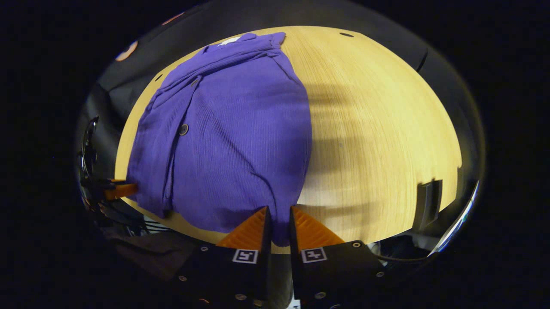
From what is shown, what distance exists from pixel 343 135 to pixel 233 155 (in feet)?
0.402

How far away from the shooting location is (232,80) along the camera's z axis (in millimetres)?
182

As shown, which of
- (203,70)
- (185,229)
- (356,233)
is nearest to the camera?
(356,233)

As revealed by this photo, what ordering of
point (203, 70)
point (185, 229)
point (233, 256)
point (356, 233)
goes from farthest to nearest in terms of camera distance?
1. point (203, 70)
2. point (185, 229)
3. point (356, 233)
4. point (233, 256)

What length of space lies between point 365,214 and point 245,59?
1.088 ft

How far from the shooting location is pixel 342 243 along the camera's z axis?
66 mm

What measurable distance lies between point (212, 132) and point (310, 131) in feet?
0.379

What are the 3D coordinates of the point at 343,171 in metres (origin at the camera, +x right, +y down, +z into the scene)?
(0.070, 0.015, 0.129)

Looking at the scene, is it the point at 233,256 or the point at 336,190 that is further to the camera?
the point at 336,190

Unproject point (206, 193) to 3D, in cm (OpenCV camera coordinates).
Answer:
(-7.8, 4.5, 13.7)

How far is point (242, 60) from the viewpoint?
0.192 metres

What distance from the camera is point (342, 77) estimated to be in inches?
6.36

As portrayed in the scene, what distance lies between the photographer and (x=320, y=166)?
13.5 centimetres

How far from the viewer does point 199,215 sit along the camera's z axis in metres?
0.134

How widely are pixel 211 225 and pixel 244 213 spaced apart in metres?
0.049

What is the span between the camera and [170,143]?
0.159 metres

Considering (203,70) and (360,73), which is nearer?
(360,73)

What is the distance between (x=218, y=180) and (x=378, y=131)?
0.657ft

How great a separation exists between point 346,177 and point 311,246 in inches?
3.34

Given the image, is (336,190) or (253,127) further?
(253,127)

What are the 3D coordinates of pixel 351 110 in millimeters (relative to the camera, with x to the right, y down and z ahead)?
(96, -69, 145)

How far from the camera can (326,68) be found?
17.1 centimetres

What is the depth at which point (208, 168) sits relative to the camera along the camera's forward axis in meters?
0.143
